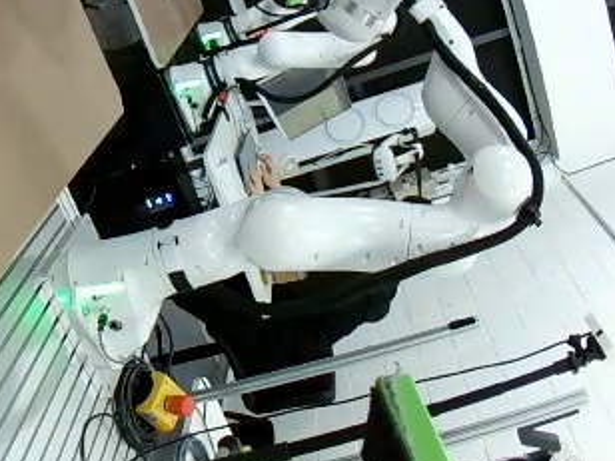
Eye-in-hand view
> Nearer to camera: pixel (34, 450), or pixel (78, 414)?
pixel (34, 450)
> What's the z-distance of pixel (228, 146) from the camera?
2.47 meters
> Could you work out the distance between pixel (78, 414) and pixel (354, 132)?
2.66 meters
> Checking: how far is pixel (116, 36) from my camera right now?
2.07 meters
